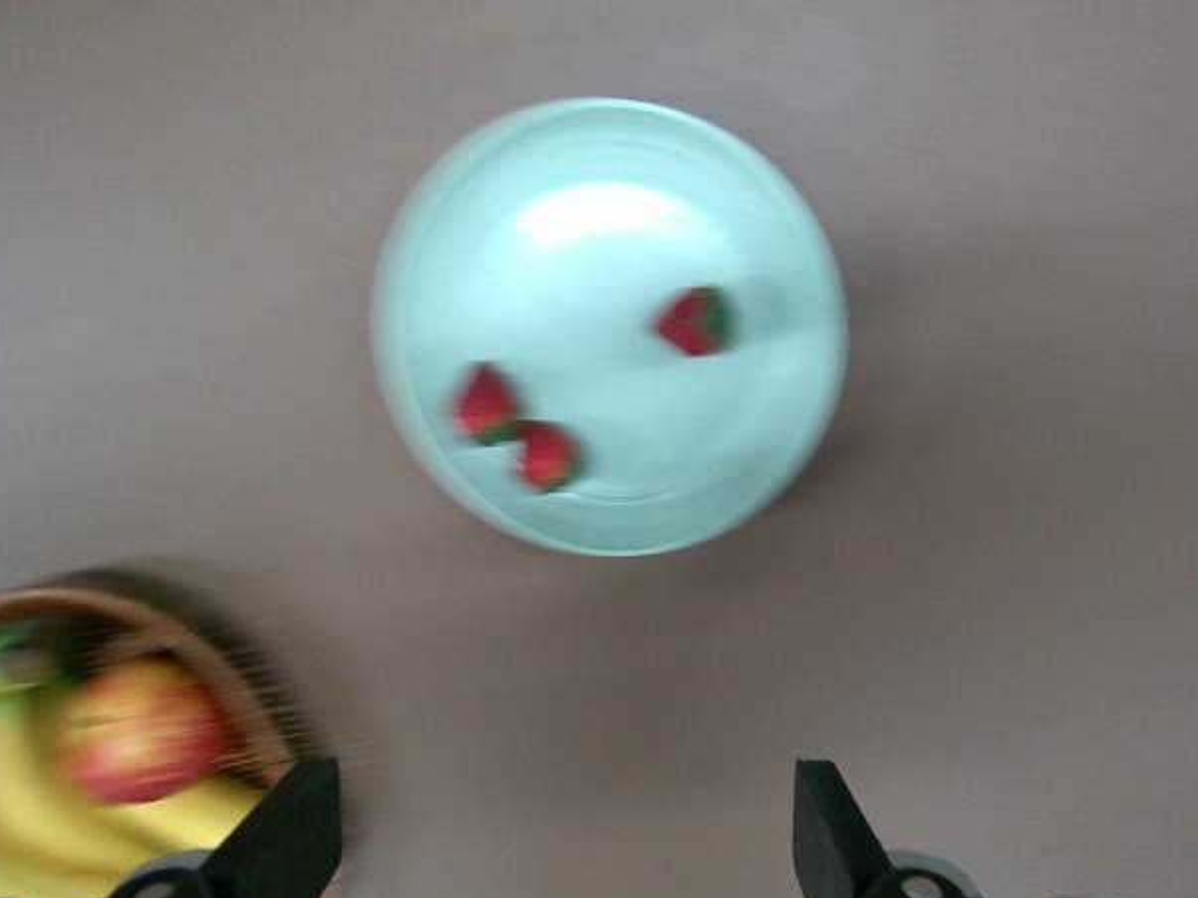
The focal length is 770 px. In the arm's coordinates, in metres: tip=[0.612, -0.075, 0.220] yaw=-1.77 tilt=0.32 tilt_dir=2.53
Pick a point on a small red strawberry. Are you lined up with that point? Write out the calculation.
Small red strawberry: pixel (694, 322)
Spot straight below the gripper: (655, 446)
Gap right in the image ≈ 0.019 m
Gap up in the image ≈ 0.062 m
Image right, in the arm's axes = (cos(yaw), sin(yaw)) = (cos(-1.77), sin(-1.77)) = (-0.198, -0.980)
Image up, in the arm's axes = (-sin(yaw), cos(yaw)) = (0.980, -0.198)
Move = gap right · image right + gap up · image up = 0.019 · (-0.198, -0.980) + 0.062 · (0.980, -0.198) = (0.057, -0.031) m
Goal = tip + move = (0.612, -0.075) + (0.057, -0.031) = (0.669, -0.106) m
Length of the move = √(0.057² + (-0.031)²) = 0.065 m
Lined up (within 0.02 m)? 0.065 ≥ 0.02, so no
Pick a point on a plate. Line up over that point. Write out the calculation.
Plate: pixel (539, 249)
Spot straight below the gripper: (655, 446)
Gap right in the image ≈ -0.052 m
Gap up in the image ≈ 0.090 m
Image right, in the arm's axes = (cos(yaw), sin(yaw)) = (cos(-1.77), sin(-1.77)) = (-0.198, -0.980)
Image up, in the arm's axes = (-sin(yaw), cos(yaw)) = (0.980, -0.198)
Move = gap right · image right + gap up · image up = -0.052 · (-0.198, -0.980) + 0.090 · (0.980, -0.198) = (0.098, 0.033) m
Goal = tip + move = (0.612, -0.075) + (0.098, 0.033) = (0.710, -0.042) m
Length of the move = √(0.098² + 0.033²) = 0.103 m
Lined up already (within 0.02 m)? 0.103 ≥ 0.02, so no
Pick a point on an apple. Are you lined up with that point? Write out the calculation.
Apple: pixel (146, 730)
Spot straight below the gripper: (655, 446)
Gap right in the image ≈ -0.255 m
Gap up in the image ≈ -0.138 m
Image right, in the arm's axes = (cos(yaw), sin(yaw)) = (cos(-1.77), sin(-1.77)) = (-0.198, -0.980)
Image up, in the arm's axes = (-sin(yaw), cos(yaw)) = (0.980, -0.198)
Move = gap right · image right + gap up · image up = -0.255 · (-0.198, -0.980) + (-0.138) · (0.980, -0.198) = (-0.085, 0.277) m
Goal = tip + move = (0.612, -0.075) + (-0.085, 0.277) = (0.527, 0.202) m
Length of the move = √((-0.085)² + 0.277²) = 0.290 m
Lined up (within 0.02 m)? 0.290 ≥ 0.02, so no
